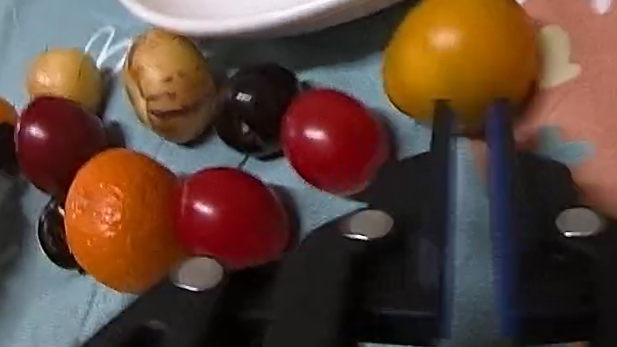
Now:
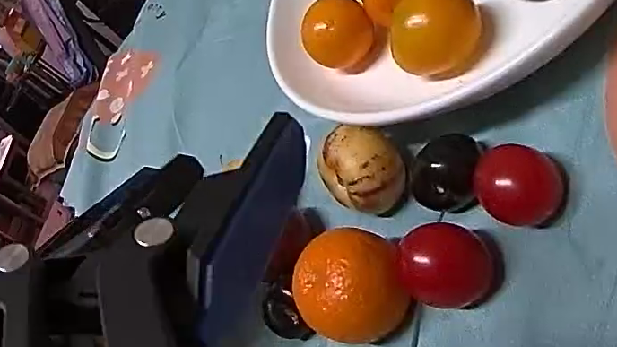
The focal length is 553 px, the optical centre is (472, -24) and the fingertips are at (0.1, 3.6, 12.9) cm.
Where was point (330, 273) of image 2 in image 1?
[100, 201]
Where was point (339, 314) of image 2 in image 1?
[103, 253]
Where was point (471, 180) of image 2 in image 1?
[279, 125]
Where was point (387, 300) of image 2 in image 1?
[162, 247]
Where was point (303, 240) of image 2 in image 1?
[87, 154]
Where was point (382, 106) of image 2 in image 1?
[202, 15]
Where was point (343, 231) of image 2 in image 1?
[128, 155]
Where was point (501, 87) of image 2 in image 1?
[337, 18]
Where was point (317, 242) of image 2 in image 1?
[96, 161]
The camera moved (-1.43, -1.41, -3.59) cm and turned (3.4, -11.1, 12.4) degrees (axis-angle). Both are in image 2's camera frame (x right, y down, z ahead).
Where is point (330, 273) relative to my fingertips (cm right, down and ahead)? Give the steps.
Match in image 1: (100, 201)
Lens distortion: too large to triangulate
Depth ≈ 16.7 cm
Right of the camera ≈ -4.9 cm
Down from the camera ≈ 10.3 cm
From the fingertips = (right, down, depth) − fingertips = (-4.9, 10.3, 16.7) − (0.1, 3.6, 12.9) = (-5.0, 6.7, 3.8) cm
Between the fingers? no
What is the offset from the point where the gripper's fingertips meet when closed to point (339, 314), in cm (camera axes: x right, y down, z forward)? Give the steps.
Match in image 1: (103, 253)
Lens distortion: too large to triangulate
Depth ≈ 16.0 cm
Right of the camera ≈ -4.6 cm
Down from the camera ≈ 11.6 cm
From the fingertips = (right, down, depth) − fingertips = (-4.6, 11.6, 16.0) − (0.1, 3.6, 12.9) = (-4.7, 8.0, 3.1) cm
Between the fingers? no
